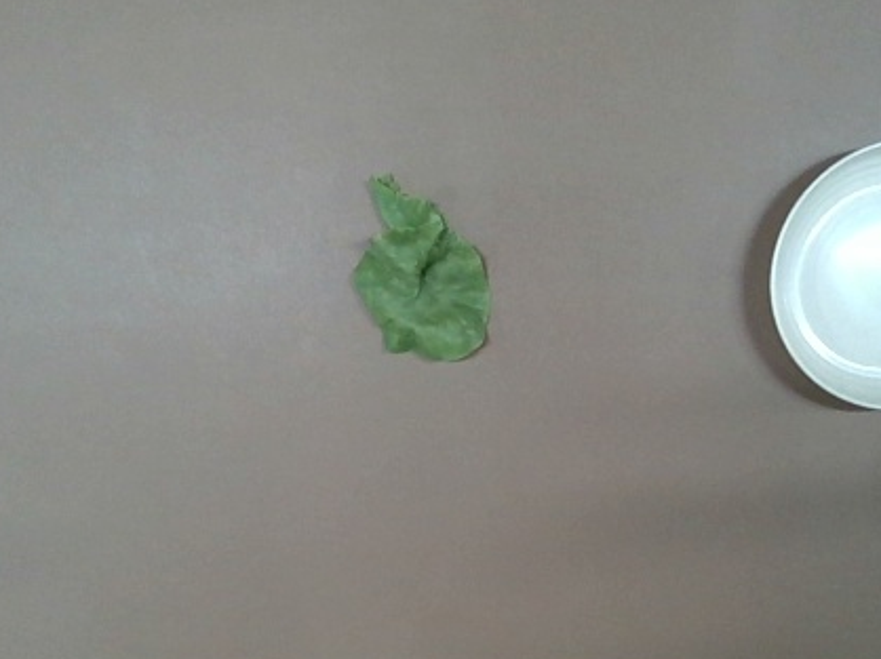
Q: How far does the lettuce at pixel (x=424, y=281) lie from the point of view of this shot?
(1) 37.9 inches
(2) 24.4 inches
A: (2) 24.4 inches
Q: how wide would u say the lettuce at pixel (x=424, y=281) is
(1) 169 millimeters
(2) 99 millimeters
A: (2) 99 millimeters
